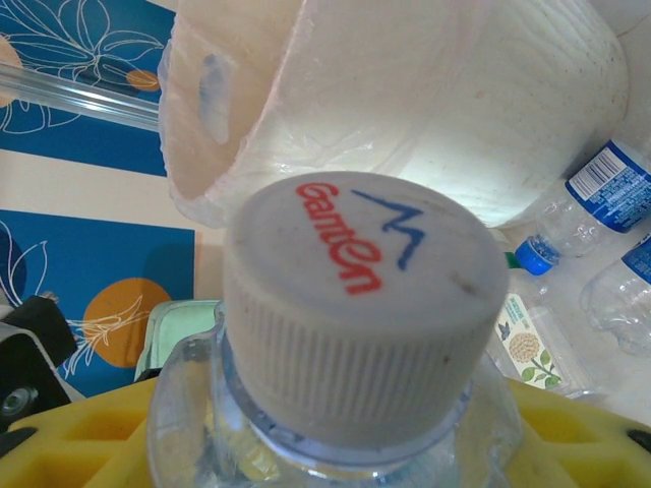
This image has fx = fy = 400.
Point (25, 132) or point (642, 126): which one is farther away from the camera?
point (25, 132)
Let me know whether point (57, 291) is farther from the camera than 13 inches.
yes
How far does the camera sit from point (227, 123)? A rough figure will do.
14 inches
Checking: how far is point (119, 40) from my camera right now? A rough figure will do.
26 inches
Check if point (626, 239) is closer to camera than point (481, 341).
no
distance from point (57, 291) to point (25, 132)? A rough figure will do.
11 inches
